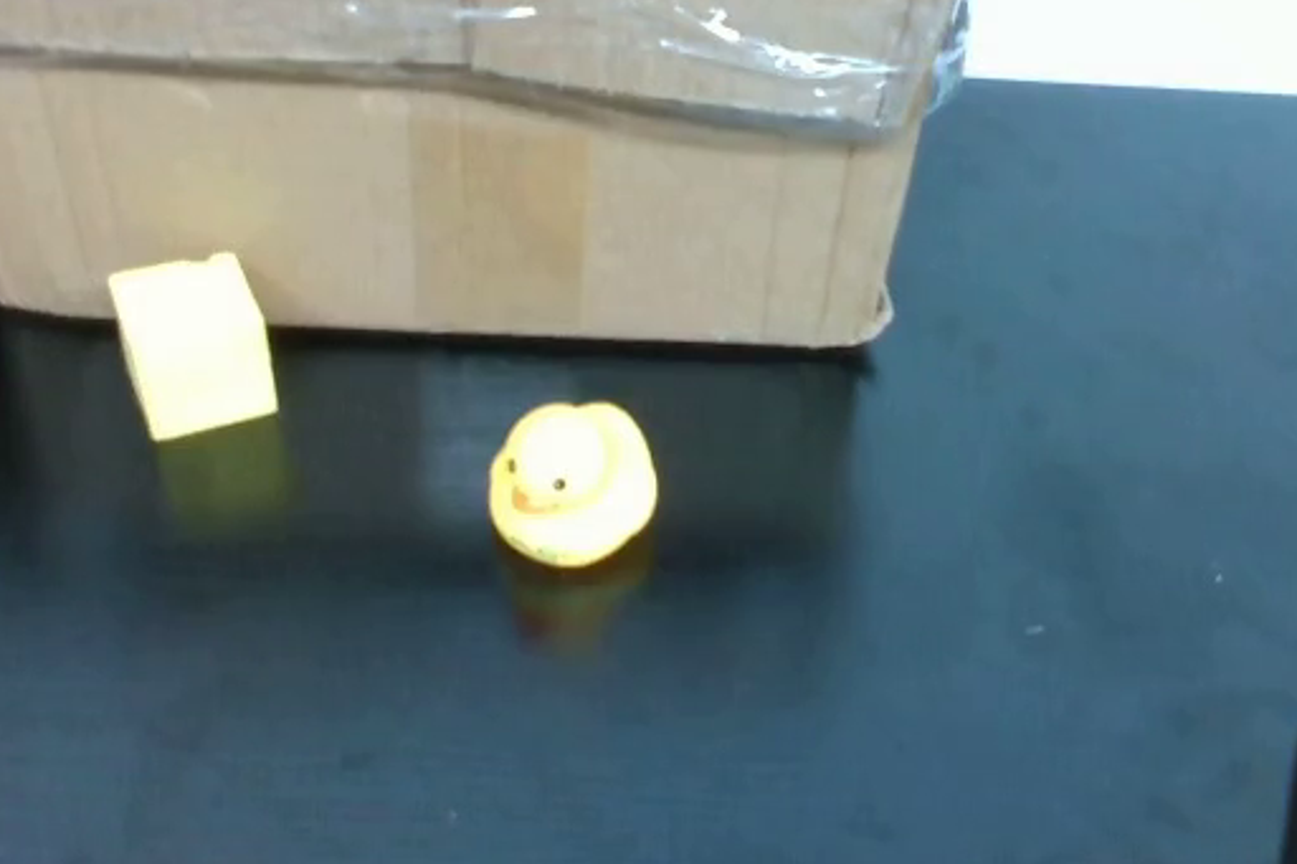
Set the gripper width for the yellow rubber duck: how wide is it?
46 millimeters

